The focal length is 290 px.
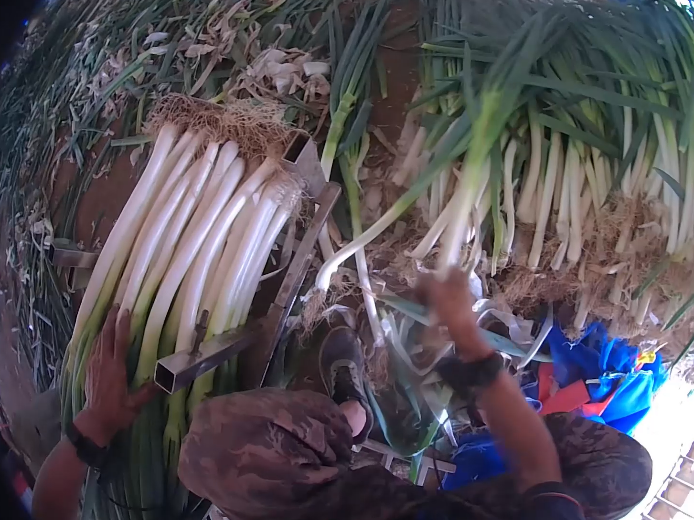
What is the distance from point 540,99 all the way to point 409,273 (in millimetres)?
520

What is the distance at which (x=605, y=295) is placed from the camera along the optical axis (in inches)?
19.70

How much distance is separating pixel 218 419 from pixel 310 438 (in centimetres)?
10.0

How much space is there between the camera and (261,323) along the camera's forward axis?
1.570ft

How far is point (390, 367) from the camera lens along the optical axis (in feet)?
2.124

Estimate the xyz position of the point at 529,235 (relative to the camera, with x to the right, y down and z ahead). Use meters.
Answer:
(0.398, -0.058, 0.558)

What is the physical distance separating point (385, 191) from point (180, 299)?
0.492m

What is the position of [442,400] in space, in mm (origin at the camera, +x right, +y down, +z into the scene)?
(215, 339, 618)

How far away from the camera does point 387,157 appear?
69.0 cm

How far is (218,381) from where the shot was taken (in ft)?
1.246

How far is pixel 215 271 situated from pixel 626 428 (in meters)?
1.196

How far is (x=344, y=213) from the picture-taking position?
0.662 metres

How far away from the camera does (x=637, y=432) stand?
620 millimetres

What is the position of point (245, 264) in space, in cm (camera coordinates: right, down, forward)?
(-14.5, 0.5, 40.1)

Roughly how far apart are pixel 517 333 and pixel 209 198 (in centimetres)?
71.4

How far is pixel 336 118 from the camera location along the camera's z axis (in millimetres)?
633

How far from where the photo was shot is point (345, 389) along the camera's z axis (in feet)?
1.903

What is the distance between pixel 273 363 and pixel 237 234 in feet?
1.215
